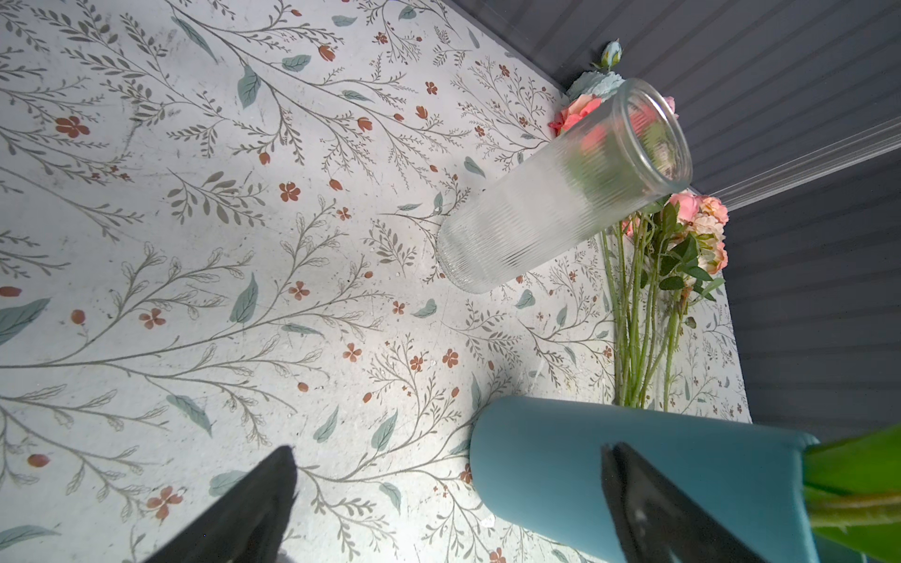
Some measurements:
Which way is the floral table cover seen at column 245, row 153 from the hand, and how far along each of the hand's axes?

Left 0.161 m, up 0.060 m and forward 0.210 m.

Tool tip moves 0.07 m along its heading. Still short of the bloom seen at column 151, row 319 afterwards? (yes/no)

Yes.

The bloom seen at column 151, row 319 sideways from the fingers: how far?

Left 0.189 m.

